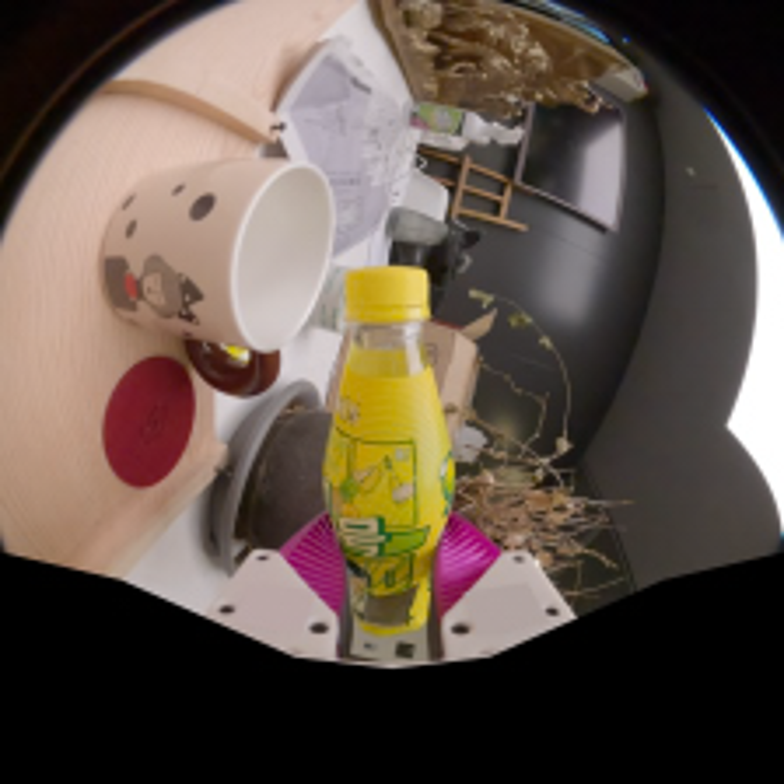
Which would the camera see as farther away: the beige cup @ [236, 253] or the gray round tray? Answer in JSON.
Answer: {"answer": "gray round tray"}
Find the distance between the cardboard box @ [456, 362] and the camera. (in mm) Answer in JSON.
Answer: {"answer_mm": 610}
